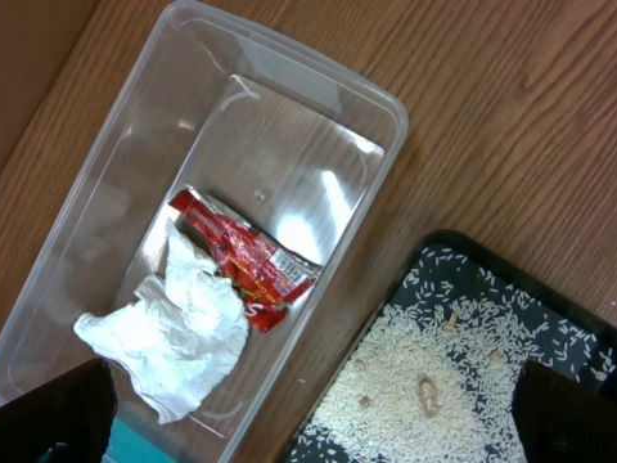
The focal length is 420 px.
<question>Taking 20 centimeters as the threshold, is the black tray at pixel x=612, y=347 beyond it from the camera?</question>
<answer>Yes</answer>
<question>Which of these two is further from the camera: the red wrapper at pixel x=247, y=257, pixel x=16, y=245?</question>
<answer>pixel x=16, y=245</answer>
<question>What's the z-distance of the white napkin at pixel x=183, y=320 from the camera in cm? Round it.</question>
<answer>34</answer>
